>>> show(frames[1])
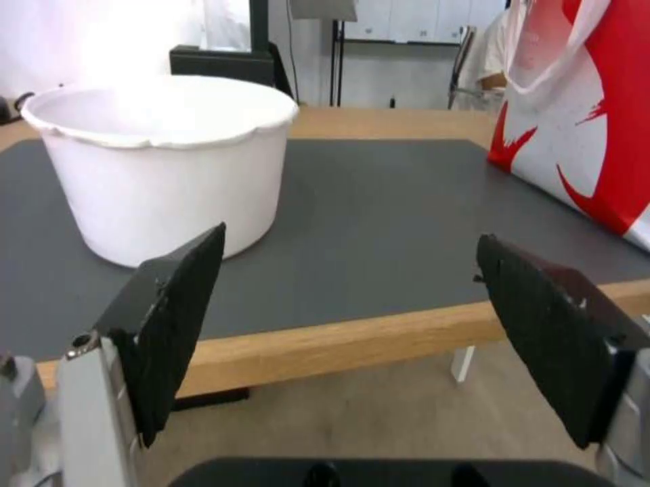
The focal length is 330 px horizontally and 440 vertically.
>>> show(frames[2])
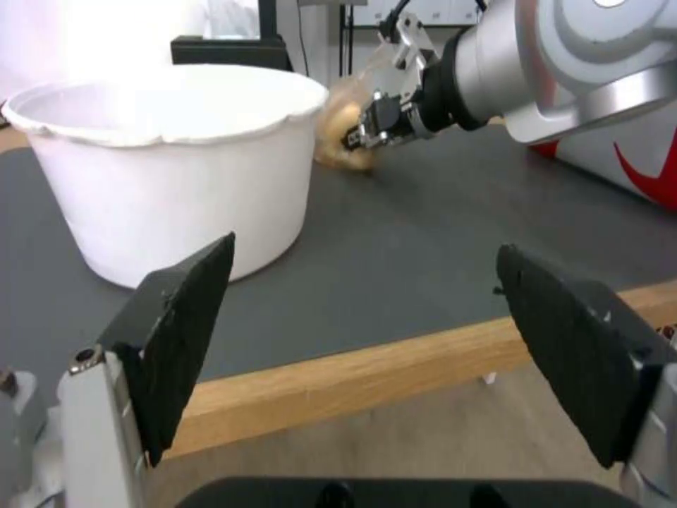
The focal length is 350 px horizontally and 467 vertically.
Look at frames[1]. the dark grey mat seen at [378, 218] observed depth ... 1.3 ft
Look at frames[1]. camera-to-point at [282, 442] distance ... 3.7 ft
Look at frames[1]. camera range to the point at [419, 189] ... 1.6 ft
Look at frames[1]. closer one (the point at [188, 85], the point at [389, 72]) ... the point at [188, 85]
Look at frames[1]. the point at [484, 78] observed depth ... 6.5 ft
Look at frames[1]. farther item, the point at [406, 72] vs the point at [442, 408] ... the point at [406, 72]
